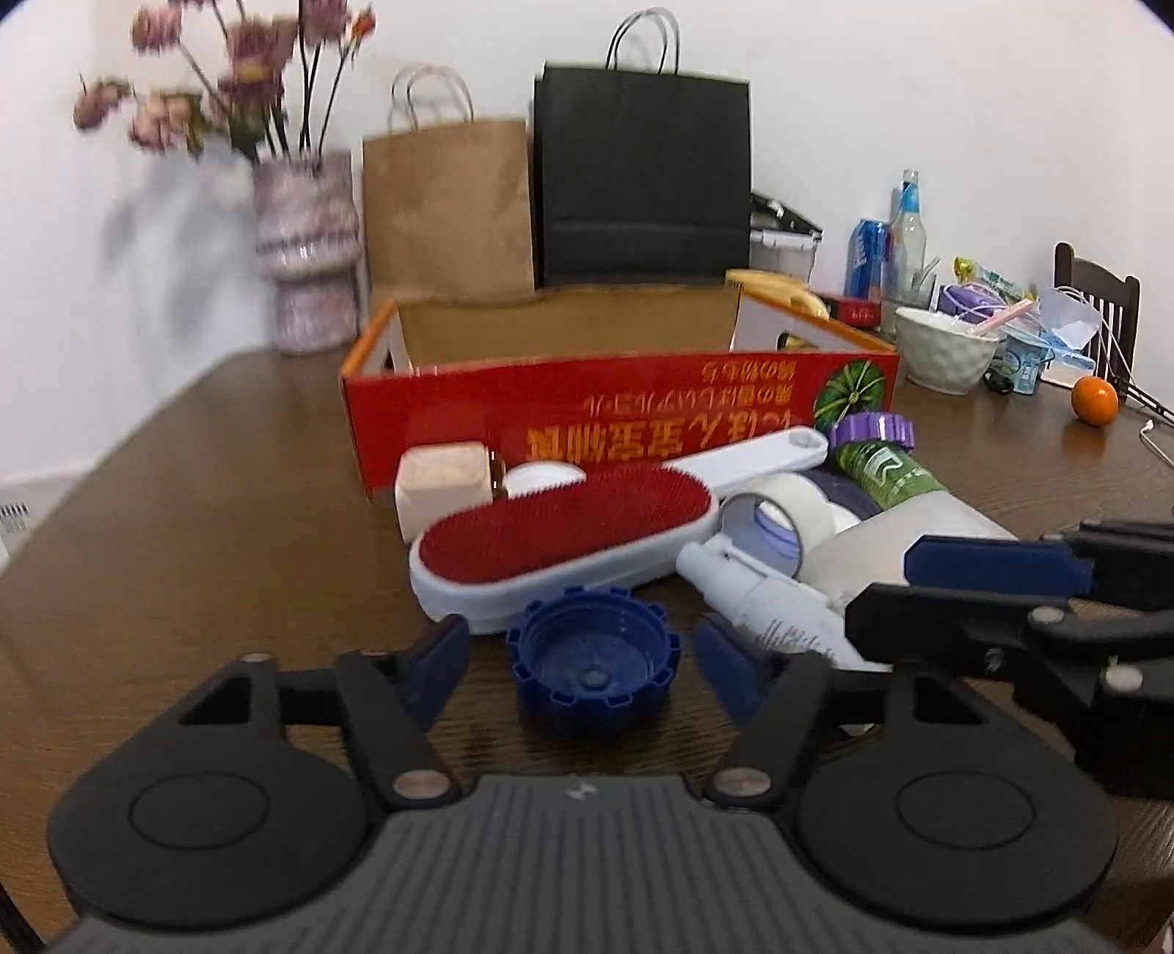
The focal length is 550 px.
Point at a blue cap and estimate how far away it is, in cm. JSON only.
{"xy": [593, 657], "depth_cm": 16.5}
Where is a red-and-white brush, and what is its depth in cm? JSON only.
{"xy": [617, 528], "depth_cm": 21.0}
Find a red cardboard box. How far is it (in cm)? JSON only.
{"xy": [588, 379], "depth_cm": 26.4}
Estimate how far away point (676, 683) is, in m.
0.174
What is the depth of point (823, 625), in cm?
15.9
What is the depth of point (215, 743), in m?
0.058
